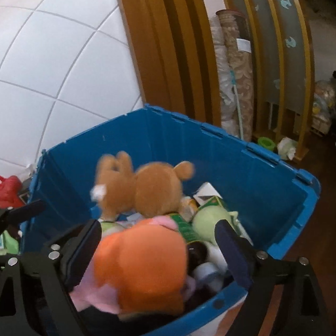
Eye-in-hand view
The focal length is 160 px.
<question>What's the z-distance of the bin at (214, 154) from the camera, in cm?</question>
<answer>It's roughly 32.1 centimetres from the lens.</answer>
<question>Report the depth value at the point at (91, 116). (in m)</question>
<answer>Maybe 0.755 metres.</answer>
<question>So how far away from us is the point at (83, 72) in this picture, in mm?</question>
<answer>Close to 625 millimetres.</answer>
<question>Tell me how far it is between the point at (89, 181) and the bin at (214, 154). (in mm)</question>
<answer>It comes to 451 millimetres.</answer>
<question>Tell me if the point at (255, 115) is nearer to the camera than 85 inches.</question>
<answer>yep</answer>
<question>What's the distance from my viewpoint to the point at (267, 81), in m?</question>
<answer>Around 0.950 metres.</answer>
